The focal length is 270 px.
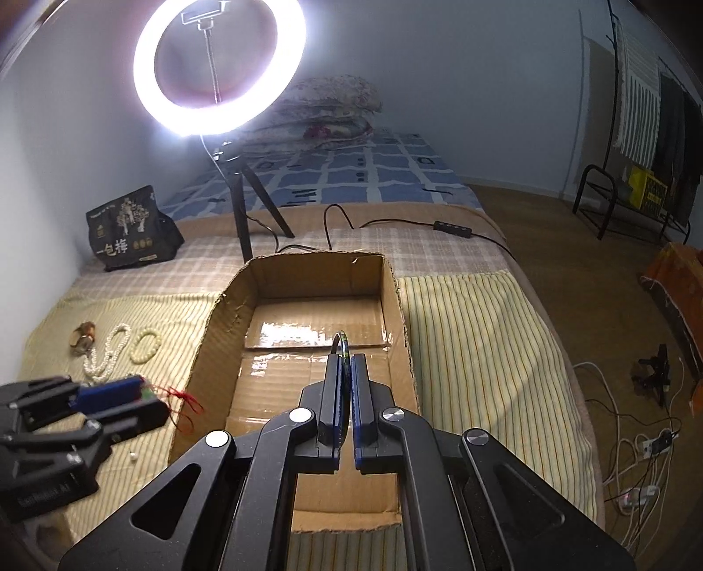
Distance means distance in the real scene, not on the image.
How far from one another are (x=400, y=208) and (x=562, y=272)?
86.2 centimetres

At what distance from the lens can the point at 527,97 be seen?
101.8 cm

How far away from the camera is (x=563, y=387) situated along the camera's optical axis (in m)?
0.208

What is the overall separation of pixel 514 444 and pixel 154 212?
618mm

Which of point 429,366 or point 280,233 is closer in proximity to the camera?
point 429,366

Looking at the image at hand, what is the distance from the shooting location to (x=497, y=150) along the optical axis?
131.5 cm

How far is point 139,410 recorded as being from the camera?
0.329 ft

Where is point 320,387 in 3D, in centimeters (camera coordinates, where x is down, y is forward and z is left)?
(3.6, 9.7, 0.9)

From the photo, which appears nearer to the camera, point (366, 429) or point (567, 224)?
point (366, 429)

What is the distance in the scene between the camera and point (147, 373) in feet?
0.842

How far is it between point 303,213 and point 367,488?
1.576 ft

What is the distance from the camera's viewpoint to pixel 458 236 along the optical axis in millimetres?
428

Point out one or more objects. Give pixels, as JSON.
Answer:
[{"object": "floor", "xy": [637, 466]}, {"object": "thin blue-grey bangle", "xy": [343, 347]}, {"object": "ring light", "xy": [219, 66]}]

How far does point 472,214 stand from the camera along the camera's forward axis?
0.500 metres

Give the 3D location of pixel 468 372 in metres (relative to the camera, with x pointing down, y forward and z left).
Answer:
(0.080, 0.242, -0.122)

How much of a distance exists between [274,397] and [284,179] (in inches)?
26.74

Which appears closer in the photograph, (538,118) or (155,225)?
(155,225)

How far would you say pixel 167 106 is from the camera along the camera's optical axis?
254 mm
